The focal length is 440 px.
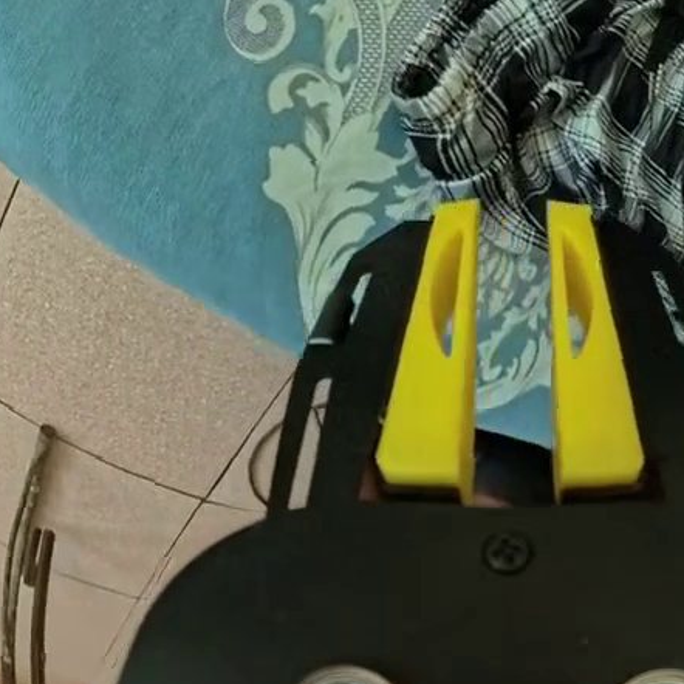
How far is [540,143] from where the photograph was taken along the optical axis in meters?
0.256

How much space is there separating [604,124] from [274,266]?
0.258m

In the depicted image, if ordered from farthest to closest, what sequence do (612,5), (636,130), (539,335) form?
(539,335) > (636,130) > (612,5)

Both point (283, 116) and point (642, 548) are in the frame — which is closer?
point (642, 548)

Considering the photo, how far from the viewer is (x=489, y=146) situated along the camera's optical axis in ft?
0.767

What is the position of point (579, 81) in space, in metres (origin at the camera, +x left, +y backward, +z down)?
(-0.155, -0.229, -0.178)

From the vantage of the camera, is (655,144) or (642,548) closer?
(642,548)

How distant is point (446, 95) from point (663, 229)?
0.248 metres

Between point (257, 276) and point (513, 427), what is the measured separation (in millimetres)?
266

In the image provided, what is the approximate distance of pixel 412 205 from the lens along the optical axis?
27.5cm

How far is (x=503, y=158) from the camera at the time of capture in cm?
24.5

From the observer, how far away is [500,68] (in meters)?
0.213

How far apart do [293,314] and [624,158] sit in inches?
11.03

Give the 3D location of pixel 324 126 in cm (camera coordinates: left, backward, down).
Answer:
(1.6, -24.0, -12.3)

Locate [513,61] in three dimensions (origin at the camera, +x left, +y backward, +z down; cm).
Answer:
(-9.5, -21.2, -17.0)

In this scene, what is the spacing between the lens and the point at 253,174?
0.248 metres

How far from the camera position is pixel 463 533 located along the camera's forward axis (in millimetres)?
57

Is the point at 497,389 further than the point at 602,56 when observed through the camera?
Yes

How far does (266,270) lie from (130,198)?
0.093 metres

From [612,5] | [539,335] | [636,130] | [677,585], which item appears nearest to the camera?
[677,585]

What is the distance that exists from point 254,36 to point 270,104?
0.040 metres

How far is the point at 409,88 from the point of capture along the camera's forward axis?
0.220m

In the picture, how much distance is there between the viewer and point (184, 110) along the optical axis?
22.2 cm
